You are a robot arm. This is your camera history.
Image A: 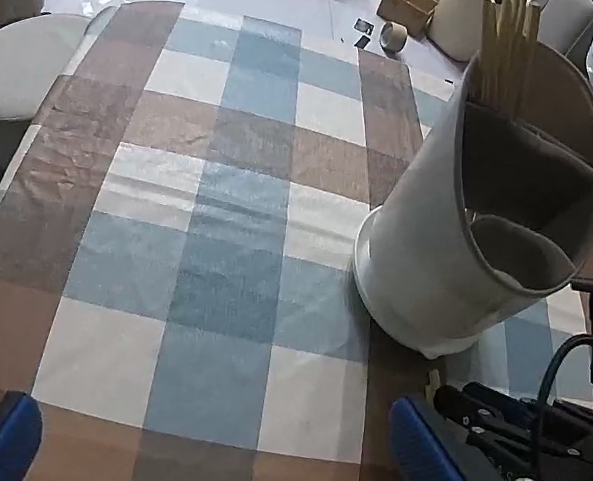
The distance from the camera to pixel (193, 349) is 9.5 in.
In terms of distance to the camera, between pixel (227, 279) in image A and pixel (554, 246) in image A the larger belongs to pixel (227, 279) in image A.
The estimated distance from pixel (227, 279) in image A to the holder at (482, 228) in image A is 5.9 in.
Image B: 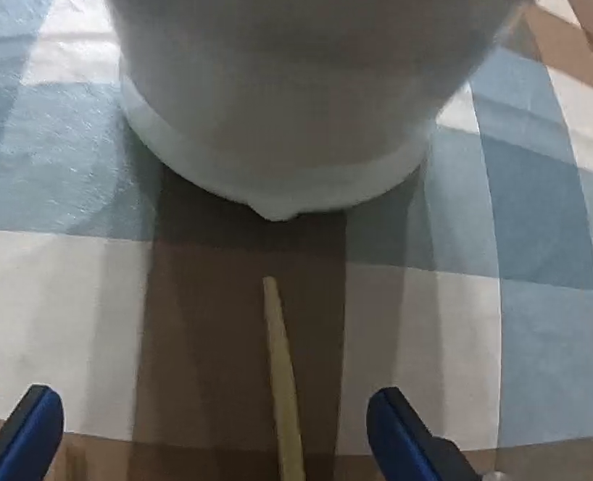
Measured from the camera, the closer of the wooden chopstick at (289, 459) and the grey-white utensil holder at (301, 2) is the grey-white utensil holder.
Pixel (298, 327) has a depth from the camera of 5.5 in.
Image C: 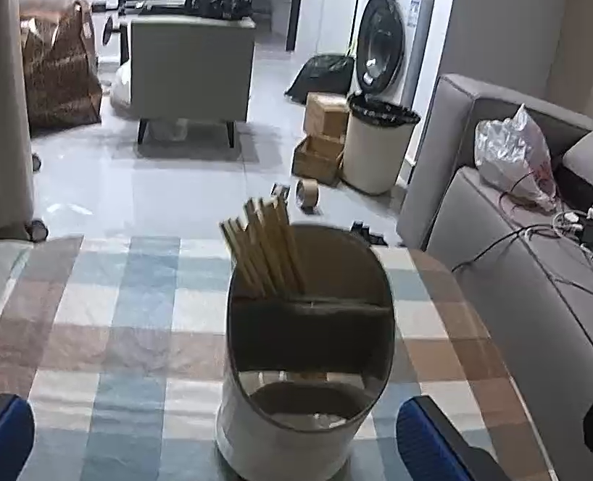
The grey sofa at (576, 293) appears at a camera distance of 25.6 in.
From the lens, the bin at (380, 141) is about 55.4 in away.
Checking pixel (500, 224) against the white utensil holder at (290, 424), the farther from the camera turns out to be pixel (500, 224).
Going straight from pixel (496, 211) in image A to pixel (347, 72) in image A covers 9.8 in.
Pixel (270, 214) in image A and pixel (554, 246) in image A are 7.3 in apart.
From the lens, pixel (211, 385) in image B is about 5.1 in away.
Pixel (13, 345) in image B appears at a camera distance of 4.6 in.
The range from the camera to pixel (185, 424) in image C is 13.7 in.
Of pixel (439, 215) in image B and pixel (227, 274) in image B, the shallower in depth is pixel (227, 274) in image B.
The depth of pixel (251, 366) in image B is 5.2 in.
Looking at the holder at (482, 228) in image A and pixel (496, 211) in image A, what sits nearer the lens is the holder at (482, 228) in image A.
